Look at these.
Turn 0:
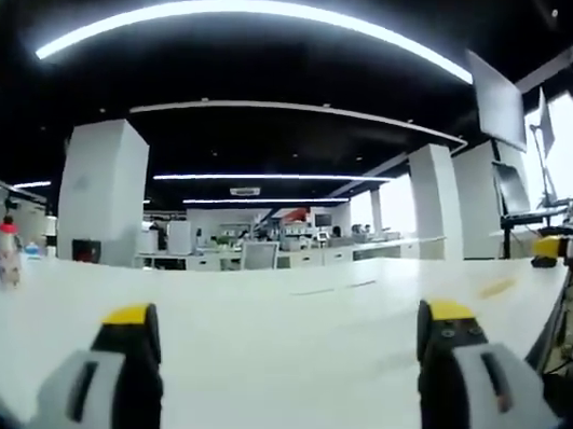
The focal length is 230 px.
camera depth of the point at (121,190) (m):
2.41
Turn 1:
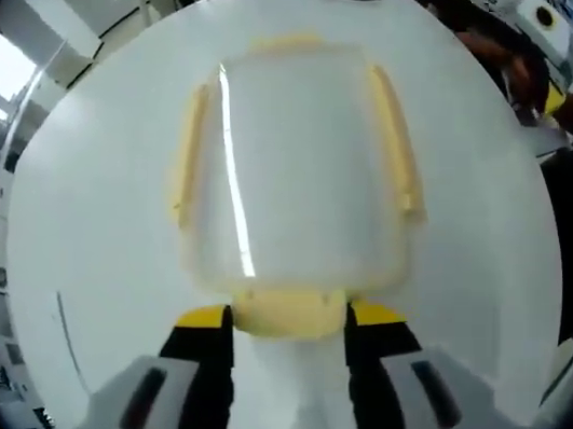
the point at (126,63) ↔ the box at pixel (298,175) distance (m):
0.35
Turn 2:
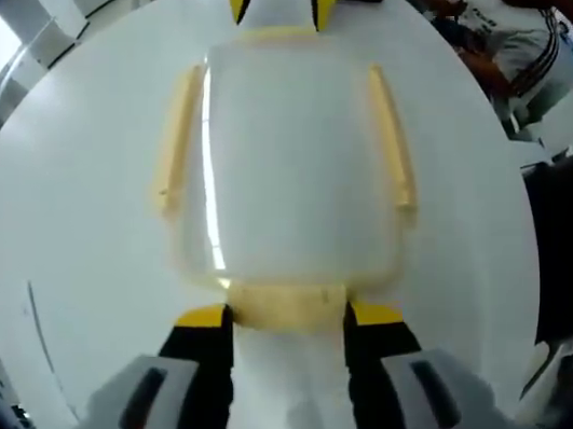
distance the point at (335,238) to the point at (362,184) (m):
0.04
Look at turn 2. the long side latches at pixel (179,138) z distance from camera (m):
0.14
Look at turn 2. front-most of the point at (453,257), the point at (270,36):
point at (453,257)
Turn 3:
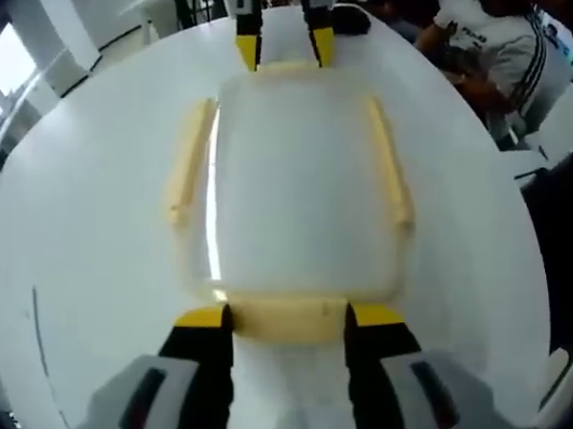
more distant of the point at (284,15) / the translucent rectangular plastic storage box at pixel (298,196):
point at (284,15)
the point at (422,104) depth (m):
0.18
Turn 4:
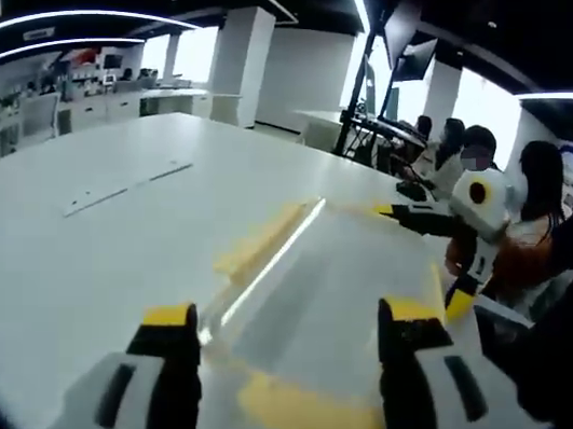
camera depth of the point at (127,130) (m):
0.62
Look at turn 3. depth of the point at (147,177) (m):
0.17
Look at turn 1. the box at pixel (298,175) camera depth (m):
0.14
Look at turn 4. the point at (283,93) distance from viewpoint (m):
4.33
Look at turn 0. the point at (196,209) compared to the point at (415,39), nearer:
point at (415,39)
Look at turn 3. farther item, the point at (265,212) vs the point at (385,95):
point at (385,95)
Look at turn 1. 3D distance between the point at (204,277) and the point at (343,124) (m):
0.14
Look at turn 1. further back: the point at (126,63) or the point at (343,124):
point at (126,63)
